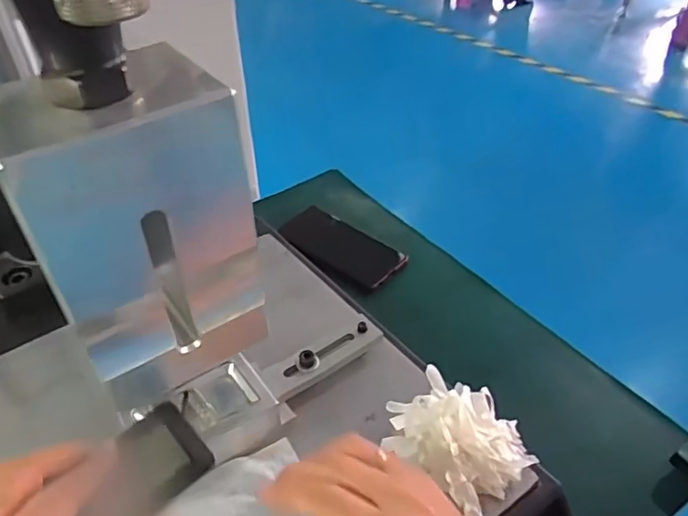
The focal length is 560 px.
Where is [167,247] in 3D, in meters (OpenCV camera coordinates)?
(-0.082, -0.005, 0.257)

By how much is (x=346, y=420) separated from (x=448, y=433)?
0.086 m

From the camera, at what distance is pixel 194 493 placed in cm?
37.2

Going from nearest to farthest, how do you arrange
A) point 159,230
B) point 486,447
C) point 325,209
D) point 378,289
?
point 159,230 < point 486,447 < point 378,289 < point 325,209

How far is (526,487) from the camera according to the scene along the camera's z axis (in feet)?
1.230

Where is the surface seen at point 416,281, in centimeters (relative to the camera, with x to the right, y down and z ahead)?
(8.1, 2.8, 64.9)

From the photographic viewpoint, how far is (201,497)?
368 millimetres

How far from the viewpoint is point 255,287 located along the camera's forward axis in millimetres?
308

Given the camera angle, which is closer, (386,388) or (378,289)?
(386,388)

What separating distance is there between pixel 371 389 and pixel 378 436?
43mm

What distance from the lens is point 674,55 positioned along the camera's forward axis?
221.0 cm

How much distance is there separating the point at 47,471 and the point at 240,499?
0.139 metres

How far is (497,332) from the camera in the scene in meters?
0.598

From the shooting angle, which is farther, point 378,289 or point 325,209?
point 325,209

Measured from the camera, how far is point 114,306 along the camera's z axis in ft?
0.849

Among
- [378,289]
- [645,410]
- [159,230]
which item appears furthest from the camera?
[378,289]

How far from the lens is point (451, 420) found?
36.6cm

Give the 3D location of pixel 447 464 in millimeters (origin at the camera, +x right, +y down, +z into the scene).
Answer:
(66, 133, 360)

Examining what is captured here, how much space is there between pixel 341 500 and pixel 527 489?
16.2 centimetres

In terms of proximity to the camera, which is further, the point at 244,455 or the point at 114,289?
the point at 244,455

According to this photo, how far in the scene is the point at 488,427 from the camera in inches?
15.23

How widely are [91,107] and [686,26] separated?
254.2 cm

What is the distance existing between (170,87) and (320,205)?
500mm
